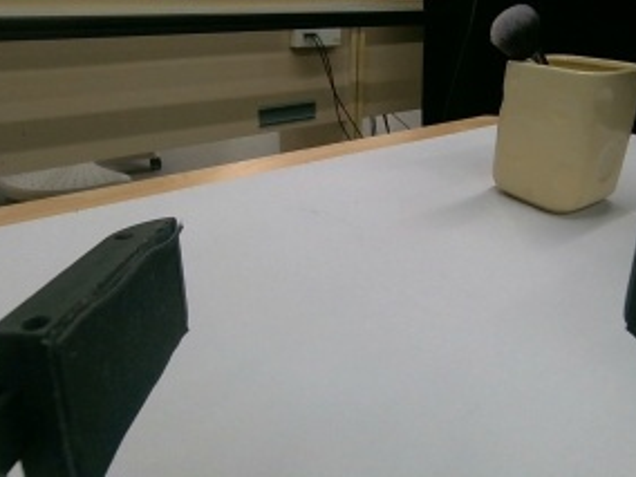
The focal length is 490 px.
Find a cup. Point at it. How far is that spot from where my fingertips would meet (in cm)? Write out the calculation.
Where the fingertips would meet: at (393, 240), depth ≈ 11.4 cm
Cup: at (569, 97), depth ≈ 34.0 cm
Forward = object depth - fingertip depth = 34.0 - 11.4 = 22.6 cm
Right of the fingertips ≈ 14.3 cm
Down from the fingertips ≈ -8.5 cm
Straight-line distance = sqrt(forward^2 + right^2 + down^2) = sqrt(22.6^2 + 14.3^2 + (-8.5)^2) = 28.1 cm
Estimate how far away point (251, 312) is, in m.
0.261
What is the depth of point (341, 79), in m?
1.686
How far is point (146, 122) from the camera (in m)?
1.383
